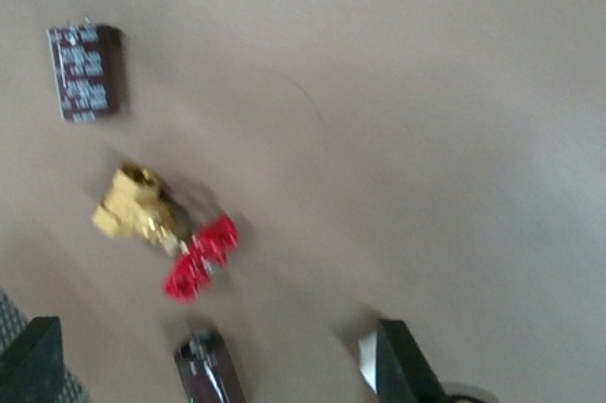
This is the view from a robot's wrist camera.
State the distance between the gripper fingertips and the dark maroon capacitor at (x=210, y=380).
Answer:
15.3 centimeters
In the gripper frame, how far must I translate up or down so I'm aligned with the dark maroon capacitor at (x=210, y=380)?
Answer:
down 8.1 centimeters
